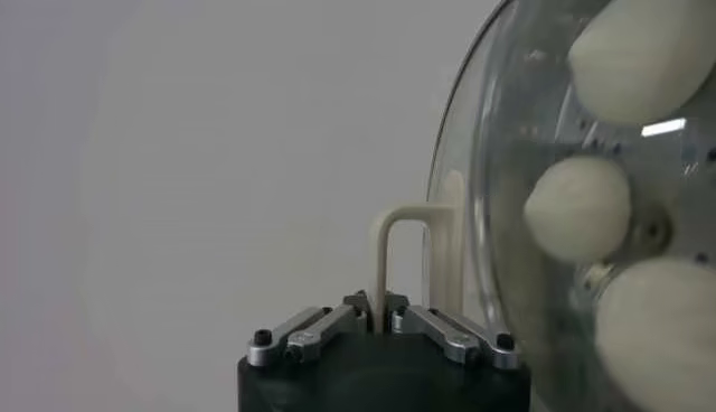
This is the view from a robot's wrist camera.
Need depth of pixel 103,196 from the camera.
Roughly 526 mm from the viewpoint.
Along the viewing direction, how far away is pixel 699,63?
Roughly 179 mm.
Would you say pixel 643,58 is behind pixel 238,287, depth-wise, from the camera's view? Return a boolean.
false
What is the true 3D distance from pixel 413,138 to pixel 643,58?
Looks like 348 mm.
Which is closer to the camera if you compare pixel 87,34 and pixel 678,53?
Pixel 678,53 is in front.
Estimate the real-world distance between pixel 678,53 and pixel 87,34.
Somewhere around 668 mm.
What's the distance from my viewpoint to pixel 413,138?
It's 525 mm away.
